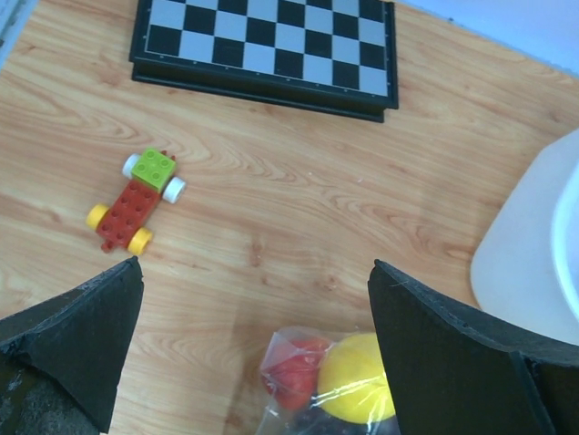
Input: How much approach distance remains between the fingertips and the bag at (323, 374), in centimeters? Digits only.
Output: 2.8
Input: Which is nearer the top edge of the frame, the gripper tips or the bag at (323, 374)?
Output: the gripper tips
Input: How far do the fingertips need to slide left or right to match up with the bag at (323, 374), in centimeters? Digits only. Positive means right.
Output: 5.5
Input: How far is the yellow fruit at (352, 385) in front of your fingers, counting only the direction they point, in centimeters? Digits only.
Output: 1.7
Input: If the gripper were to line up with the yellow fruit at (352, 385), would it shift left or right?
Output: right
